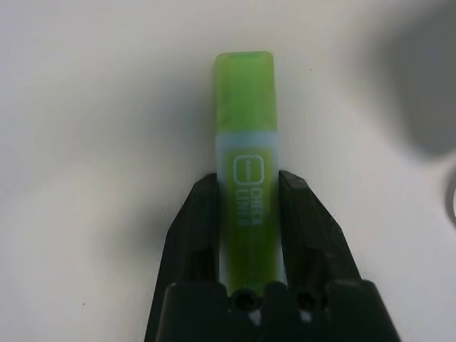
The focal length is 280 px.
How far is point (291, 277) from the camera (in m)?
0.092
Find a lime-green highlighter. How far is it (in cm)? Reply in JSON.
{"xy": [247, 167], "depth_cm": 10.5}
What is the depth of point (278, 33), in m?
0.122
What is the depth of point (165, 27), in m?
0.123
